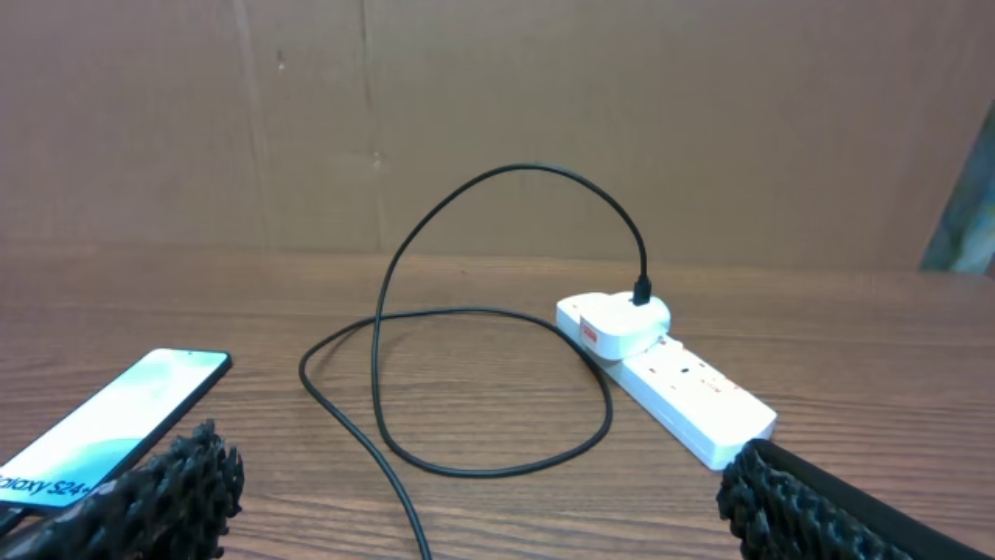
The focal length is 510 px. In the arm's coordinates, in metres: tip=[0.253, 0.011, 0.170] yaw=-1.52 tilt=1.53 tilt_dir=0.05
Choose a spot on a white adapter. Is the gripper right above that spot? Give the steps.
White adapter: at (703, 406)
Going straight down, the gripper lands: below the picture
Gap right in the picture ~ 0.144 m
Gap up in the picture ~ 0.200 m
Picture right, in the arm's axes = (cos(yaw), sin(yaw)) = (cos(-1.52), sin(-1.52)) = (0.051, -0.999)
Picture up, in the arm's axes = (-sin(yaw), cos(yaw)) = (0.999, 0.051)
Move = gap right * picture right + gap up * picture up = 0.144 * (0.051, -0.999) + 0.200 * (0.999, 0.051) = (0.207, -0.134) m
New position = tip + move = (0.253, 0.011) + (0.207, -0.134) = (0.460, -0.123) m
Distance to move = sqrt(0.207**2 + (-0.134)**2) = 0.247 m
Lined up (within 0.02 m)? 0.247 >= 0.02, so no
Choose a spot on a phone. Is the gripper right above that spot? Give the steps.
Phone: at (101, 437)
Going straight down, the gripper lands: below the picture
Gap right in the picture ~ -0.265 m
Gap up in the picture ~ 0.183 m
Picture right, in the arm's axes = (cos(yaw), sin(yaw)) = (cos(-1.52), sin(-1.52)) = (0.051, -0.999)
Picture up, in the arm's axes = (-sin(yaw), cos(yaw)) = (0.999, 0.051)
Move = gap right * picture right + gap up * picture up = -0.265 * (0.051, -0.999) + 0.183 * (0.999, 0.051) = (0.169, 0.274) m
New position = tip + move = (0.253, 0.011) + (0.169, 0.274) = (0.422, 0.285) m
Distance to move = sqrt(0.169**2 + 0.274**2) = 0.322 m
Lined up (within 0.02 m)? 0.322 >= 0.02, so no
